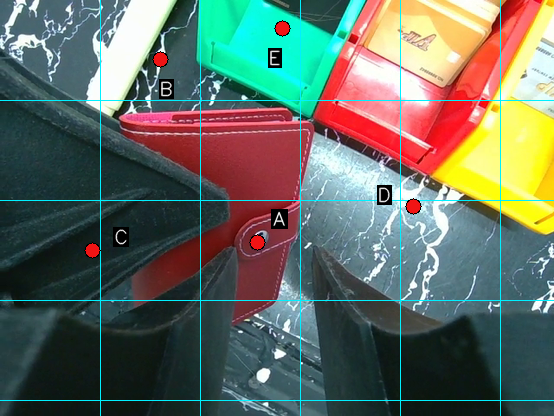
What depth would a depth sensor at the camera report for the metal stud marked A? 6.0 in.
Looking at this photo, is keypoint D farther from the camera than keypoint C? Yes.
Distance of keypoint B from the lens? 13.7 in or so.
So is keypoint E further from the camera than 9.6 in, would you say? Yes.
